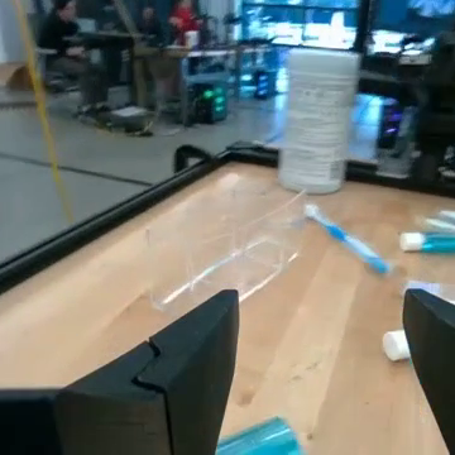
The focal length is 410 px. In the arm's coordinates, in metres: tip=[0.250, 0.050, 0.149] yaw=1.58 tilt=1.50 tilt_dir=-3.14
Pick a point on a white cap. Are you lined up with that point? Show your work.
White cap: at (394, 340)
Going straight down, the gripper lands: below the image
Offset right in the image ≈ 0.089 m
Offset up in the image ≈ 0.166 m
Image right, in the arm's axes = (cos(yaw), sin(yaw)) = (cos(1.58), sin(1.58)) = (-0.009, 1.000)
Image up, in the arm's axes = (-sin(yaw), cos(yaw)) = (-1.000, -0.009)
Move = offset right × image right + offset up × image up = 0.089 × (-0.009, 1.000) + 0.166 × (-1.000, -0.009) = (-0.167, 0.088) m
Target = tip + move = (0.250, 0.050) + (-0.167, 0.088) = (0.083, 0.138) m
Length of the move = √((-0.167)² + 0.088²) = 0.189 m
Lined up (within 0.02 m)? 0.189 ≥ 0.02, so no
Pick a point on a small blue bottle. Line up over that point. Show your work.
Small blue bottle: at (427, 242)
Going straight down, the gripper lands: below the image
Offset right in the image ≈ 0.176 m
Offset up in the image ≈ 0.356 m
Image right, in the arm's axes = (cos(yaw), sin(yaw)) = (cos(1.58), sin(1.58)) = (-0.009, 1.000)
Image up, in the arm's axes = (-sin(yaw), cos(yaw)) = (-1.000, -0.009)
Move = offset right × image right + offset up × image up = 0.176 × (-0.009, 1.000) + 0.356 × (-1.000, -0.009) = (-0.358, 0.173) m
Target = tip + move = (0.250, 0.050) + (-0.358, 0.173) = (-0.108, 0.223) m
Length of the move = √((-0.358)² + 0.173²) = 0.398 m
Already lined up (within 0.02 m)? 0.398 ≥ 0.02, so no
